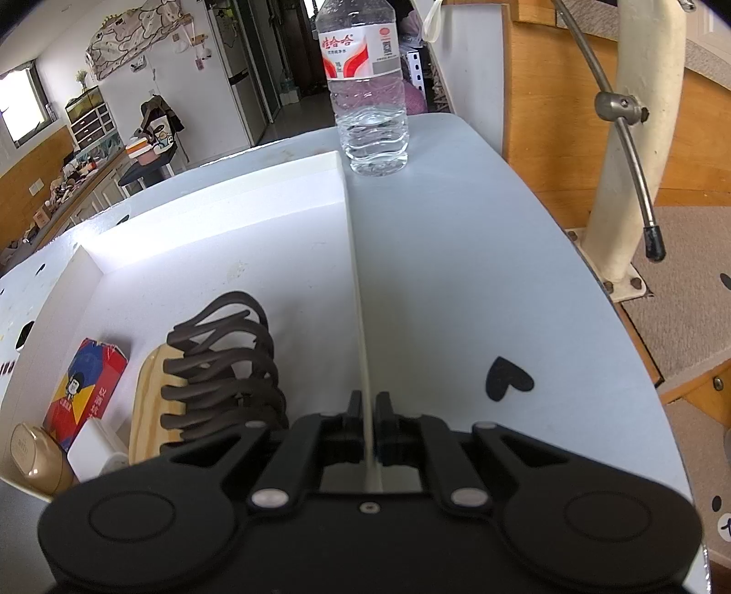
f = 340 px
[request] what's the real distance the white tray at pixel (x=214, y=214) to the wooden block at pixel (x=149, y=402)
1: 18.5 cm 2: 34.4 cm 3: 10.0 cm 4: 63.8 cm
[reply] 1
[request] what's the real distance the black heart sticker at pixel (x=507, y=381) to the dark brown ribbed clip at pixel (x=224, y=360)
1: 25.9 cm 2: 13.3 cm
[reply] 2
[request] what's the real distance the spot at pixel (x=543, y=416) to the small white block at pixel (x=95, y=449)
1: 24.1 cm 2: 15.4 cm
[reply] 1
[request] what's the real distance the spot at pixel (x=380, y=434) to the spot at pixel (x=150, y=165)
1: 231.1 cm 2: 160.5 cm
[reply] 1
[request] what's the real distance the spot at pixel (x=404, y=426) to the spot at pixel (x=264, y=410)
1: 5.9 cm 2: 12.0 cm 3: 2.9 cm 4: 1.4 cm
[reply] 1
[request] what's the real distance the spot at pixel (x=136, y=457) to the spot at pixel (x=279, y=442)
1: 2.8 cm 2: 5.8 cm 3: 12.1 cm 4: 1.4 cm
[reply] 3
